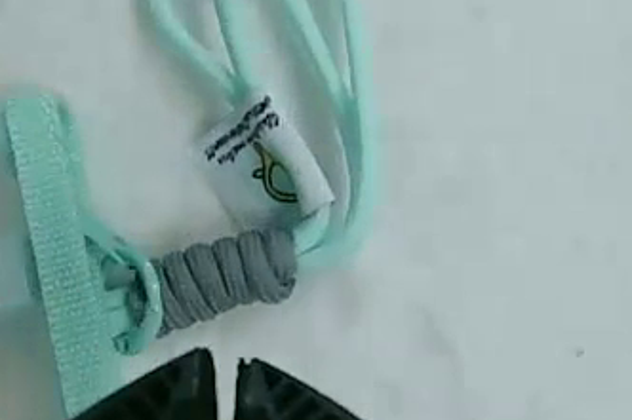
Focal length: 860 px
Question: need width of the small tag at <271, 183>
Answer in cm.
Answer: 2.5 centimetres

